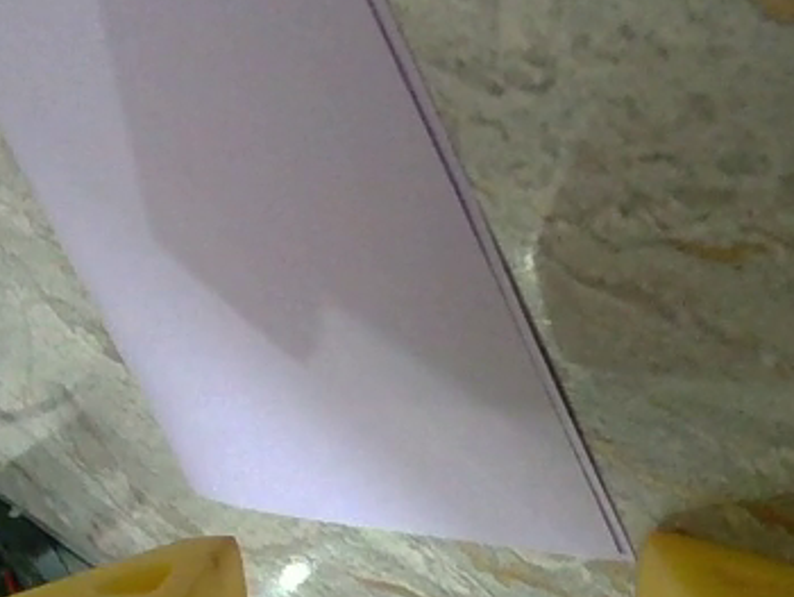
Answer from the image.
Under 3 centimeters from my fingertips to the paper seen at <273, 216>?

No

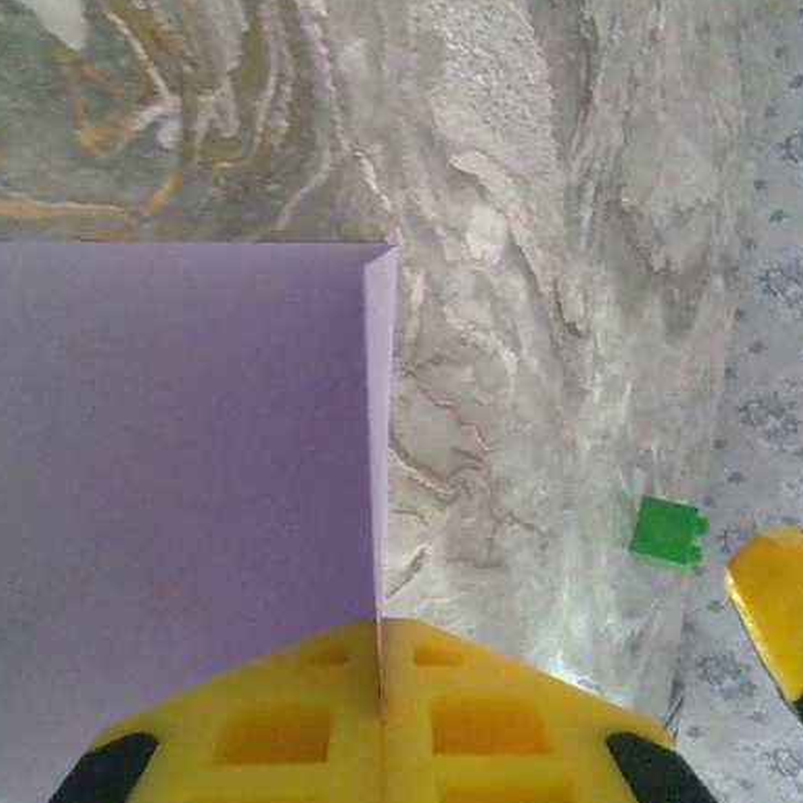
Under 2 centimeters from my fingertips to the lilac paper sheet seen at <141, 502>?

No

